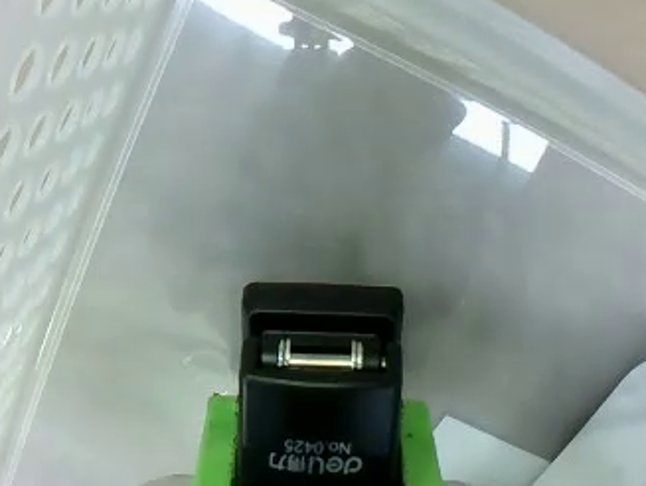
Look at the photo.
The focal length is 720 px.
What depth does the camera see pixel column 469, row 299 at (centimeters)? 16.6
Okay, how far behind pixel column 330, row 81 does pixel column 490, row 447 sit (centimeters)? 2.9
Is the camera more than 30 cm away from pixel column 62, row 16? No
Please tell me the depth of pixel column 162, row 451 as seen from the camera. I need it in centimeters. 19.1
Looking at this photo, what's the depth of pixel column 311, row 42 (centimeters)? 14.8
From this vantage point, how far off is pixel column 382, row 123 (centimeters)? 15.3
